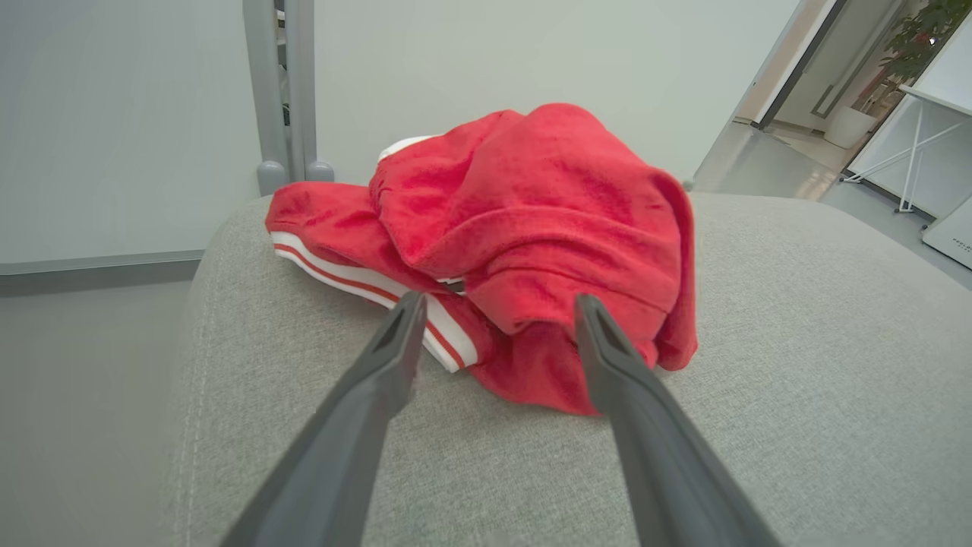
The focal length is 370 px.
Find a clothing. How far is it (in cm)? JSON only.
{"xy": [532, 206], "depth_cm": 12.3}
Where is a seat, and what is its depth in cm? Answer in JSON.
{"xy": [759, 381], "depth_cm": 23.8}
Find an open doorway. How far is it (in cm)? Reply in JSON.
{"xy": [828, 99], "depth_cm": 318.7}
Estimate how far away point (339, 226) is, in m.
0.18
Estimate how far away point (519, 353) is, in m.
0.18
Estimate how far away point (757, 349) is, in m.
0.26
